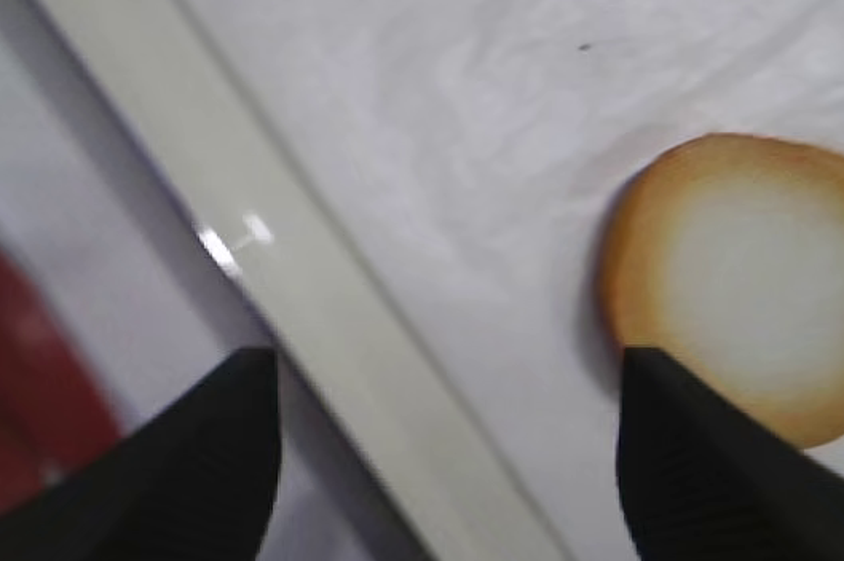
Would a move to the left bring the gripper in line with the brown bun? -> No
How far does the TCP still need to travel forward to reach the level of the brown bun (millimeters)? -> 108
